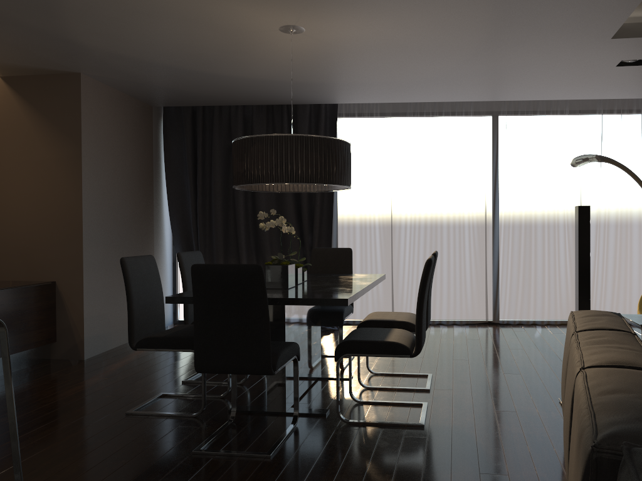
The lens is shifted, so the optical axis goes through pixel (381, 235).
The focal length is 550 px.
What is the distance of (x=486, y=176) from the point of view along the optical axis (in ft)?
21.1

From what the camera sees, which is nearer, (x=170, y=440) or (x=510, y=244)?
(x=170, y=440)

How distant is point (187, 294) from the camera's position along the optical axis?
3.20 m

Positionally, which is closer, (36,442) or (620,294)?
(36,442)

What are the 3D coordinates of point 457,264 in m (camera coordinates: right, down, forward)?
(0.88, 0.35, 6.45)

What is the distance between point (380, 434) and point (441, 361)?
1.73 metres

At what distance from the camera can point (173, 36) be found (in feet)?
12.8

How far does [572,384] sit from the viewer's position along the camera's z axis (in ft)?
6.54

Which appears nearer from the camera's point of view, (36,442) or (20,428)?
(36,442)

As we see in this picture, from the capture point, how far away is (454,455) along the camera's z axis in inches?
108

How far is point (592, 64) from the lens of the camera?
4628 mm

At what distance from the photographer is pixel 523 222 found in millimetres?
6396

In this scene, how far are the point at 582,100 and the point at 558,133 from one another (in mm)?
469

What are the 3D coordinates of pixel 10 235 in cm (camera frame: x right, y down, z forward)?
(-329, 0, 489)

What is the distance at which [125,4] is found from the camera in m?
3.33

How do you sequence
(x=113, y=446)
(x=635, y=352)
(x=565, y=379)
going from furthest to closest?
(x=113, y=446), (x=565, y=379), (x=635, y=352)

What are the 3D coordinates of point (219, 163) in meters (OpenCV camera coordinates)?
(-1.85, -0.81, 6.29)

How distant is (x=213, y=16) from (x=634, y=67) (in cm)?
345

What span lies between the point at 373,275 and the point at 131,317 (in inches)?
69.9

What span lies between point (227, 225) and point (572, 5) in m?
4.36

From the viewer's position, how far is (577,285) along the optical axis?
11.3 feet

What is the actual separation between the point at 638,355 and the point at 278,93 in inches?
176

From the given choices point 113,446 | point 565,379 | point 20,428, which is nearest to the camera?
point 565,379
